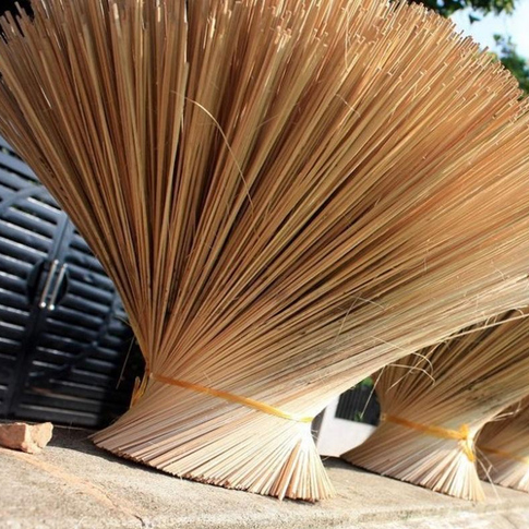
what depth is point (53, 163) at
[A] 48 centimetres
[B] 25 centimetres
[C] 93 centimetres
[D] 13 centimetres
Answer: [C]
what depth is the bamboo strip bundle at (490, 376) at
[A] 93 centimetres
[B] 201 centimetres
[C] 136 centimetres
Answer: [C]
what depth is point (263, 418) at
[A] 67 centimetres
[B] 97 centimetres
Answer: [B]
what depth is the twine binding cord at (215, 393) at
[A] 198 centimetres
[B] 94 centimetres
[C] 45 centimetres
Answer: [B]
